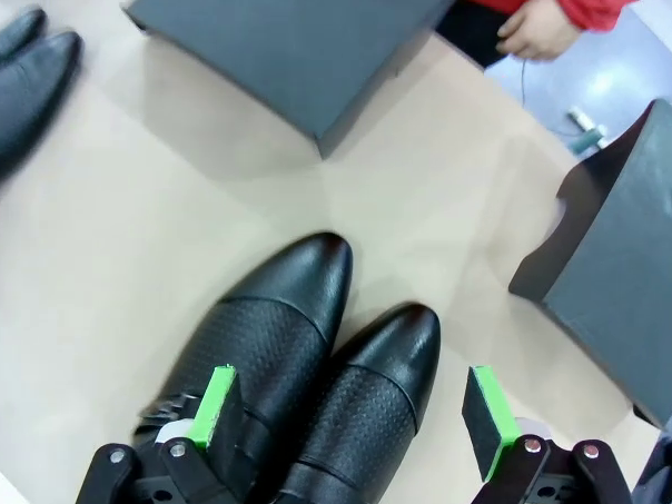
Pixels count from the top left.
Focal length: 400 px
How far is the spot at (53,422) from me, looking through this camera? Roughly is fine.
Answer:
25cm.
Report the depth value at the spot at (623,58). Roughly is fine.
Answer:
169cm.
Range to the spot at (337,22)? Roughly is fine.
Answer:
26cm.
